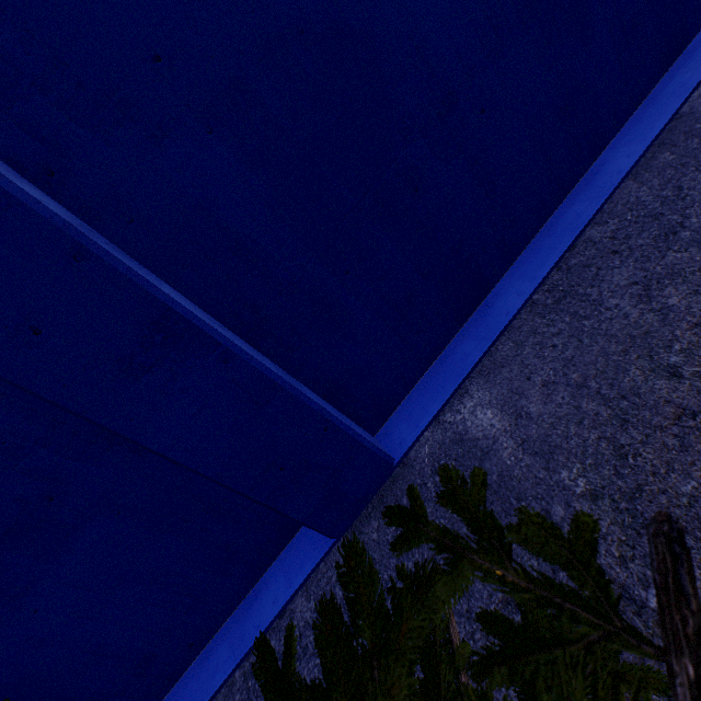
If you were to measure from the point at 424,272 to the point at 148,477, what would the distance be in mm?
3209

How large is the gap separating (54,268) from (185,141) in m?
1.26

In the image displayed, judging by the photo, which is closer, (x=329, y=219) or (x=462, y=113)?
(x=329, y=219)

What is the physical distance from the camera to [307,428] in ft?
9.75

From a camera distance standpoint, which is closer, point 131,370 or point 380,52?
point 131,370

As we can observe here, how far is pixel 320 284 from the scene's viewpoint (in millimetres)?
3207

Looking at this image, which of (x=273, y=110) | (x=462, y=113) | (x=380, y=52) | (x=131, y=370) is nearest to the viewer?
(x=131, y=370)

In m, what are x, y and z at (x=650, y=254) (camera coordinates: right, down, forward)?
(2.58, -0.82, 3.01)

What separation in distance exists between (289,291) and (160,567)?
9.38ft

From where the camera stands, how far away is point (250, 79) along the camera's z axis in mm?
2584

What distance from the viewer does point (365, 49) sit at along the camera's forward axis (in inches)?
112

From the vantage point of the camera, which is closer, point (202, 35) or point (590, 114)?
point (202, 35)

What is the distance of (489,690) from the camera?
444 mm

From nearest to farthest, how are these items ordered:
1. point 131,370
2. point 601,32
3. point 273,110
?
1. point 131,370
2. point 273,110
3. point 601,32

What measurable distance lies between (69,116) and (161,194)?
0.64 meters

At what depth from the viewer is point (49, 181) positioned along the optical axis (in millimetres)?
2289

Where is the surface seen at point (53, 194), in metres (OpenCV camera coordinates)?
(-1.96, -1.03, 2.31)

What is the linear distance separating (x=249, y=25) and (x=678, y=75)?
4.92 m

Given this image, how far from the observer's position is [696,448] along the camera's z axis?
206 centimetres

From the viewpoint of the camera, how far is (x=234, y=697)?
10.4 ft

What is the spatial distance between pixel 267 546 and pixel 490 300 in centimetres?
362

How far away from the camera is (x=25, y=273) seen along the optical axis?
1978 millimetres

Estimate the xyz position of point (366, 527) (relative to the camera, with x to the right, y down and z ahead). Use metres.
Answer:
(0.15, 1.67, 3.32)
